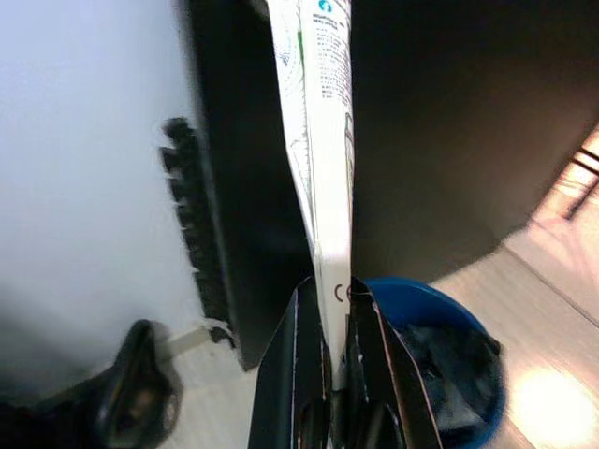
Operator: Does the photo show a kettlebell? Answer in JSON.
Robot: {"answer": false}
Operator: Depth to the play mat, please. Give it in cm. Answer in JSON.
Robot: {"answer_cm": null}
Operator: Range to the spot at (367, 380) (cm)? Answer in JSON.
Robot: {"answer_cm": 6.8}
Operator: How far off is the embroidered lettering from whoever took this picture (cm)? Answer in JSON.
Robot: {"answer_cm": null}
